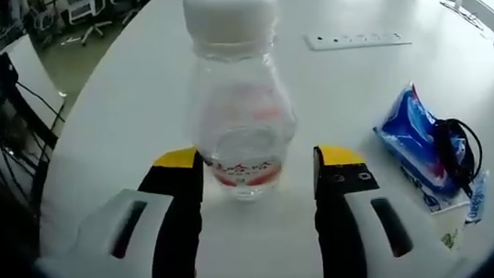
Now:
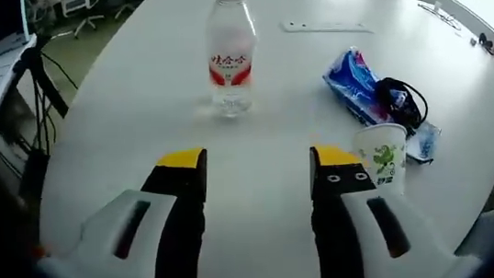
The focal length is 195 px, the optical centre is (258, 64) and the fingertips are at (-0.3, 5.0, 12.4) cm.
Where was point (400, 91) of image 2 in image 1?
[460, 139]
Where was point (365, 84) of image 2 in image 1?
[424, 133]
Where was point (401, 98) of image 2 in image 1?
[461, 148]
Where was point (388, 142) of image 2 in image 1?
[458, 224]
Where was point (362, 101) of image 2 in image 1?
[419, 158]
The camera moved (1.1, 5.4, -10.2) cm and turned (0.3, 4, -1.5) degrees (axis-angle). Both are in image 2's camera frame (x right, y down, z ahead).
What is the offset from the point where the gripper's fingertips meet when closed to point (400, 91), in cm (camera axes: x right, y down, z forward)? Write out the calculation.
Same point in image 1: (460, 139)
Lens distortion: too large to triangulate
Depth ≈ 24.2 cm
Right of the camera ≈ 22.2 cm
Down from the camera ≈ 4.2 cm
From the fingertips = (right, down, depth) − fingertips = (22.2, 4.2, 24.2) − (-0.3, 5.0, 12.4) = (22.5, -0.8, 11.8) cm
Between the fingers? no
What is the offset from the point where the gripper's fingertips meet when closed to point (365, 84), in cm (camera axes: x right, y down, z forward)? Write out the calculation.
Same point in image 1: (424, 133)
Lens distortion: too large to triangulate
Depth ≈ 26.9 cm
Right of the camera ≈ 16.7 cm
Down from the camera ≈ 3.1 cm
From the fingertips = (right, down, depth) − fingertips = (16.7, 3.1, 26.9) − (-0.3, 5.0, 12.4) = (17.0, -1.9, 14.5) cm
Between the fingers? no
